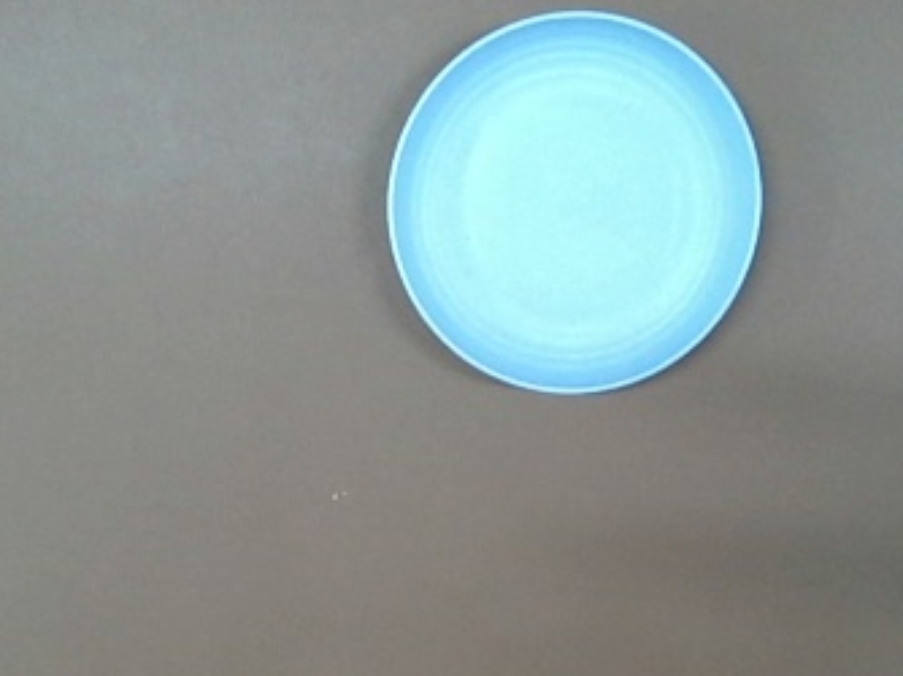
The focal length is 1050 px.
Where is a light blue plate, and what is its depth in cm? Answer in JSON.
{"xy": [574, 171], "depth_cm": 57.4}
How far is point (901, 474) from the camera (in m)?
0.613
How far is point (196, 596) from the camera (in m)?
0.645
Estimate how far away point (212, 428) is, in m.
0.620
